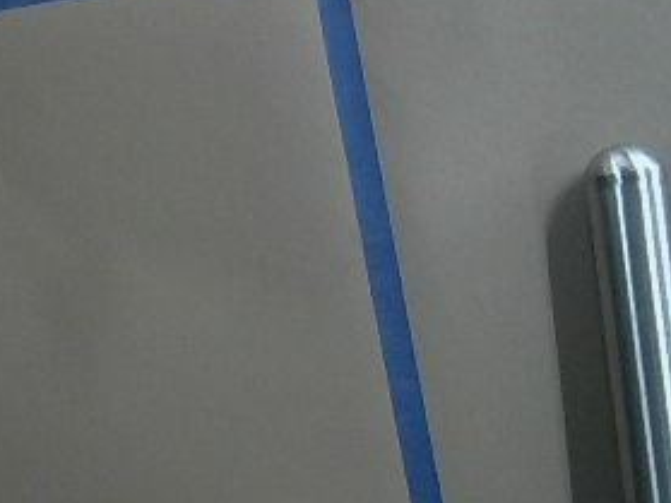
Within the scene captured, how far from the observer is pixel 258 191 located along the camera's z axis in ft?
1.125

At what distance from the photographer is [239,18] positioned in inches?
13.40

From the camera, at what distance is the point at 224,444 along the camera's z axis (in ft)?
1.137

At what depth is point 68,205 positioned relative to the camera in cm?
34.4

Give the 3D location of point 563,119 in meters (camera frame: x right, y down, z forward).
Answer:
(0.070, -0.041, 0.341)

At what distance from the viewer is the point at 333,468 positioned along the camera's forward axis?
1.137 ft

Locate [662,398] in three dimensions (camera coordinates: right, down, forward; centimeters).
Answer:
(9.7, 4.3, 32.8)

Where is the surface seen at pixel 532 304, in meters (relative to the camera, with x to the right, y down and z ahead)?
(0.061, 0.016, 0.344)

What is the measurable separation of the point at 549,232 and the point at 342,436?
9.0 cm

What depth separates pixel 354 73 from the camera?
34.1 centimetres

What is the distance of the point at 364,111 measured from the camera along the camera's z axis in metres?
0.342

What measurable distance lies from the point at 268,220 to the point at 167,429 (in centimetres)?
7.2

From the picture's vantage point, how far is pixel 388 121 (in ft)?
1.120

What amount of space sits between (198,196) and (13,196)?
56 mm

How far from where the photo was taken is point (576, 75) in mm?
340

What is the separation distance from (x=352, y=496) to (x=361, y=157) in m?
0.105

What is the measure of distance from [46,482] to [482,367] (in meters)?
0.139

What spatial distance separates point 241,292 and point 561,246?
99 millimetres
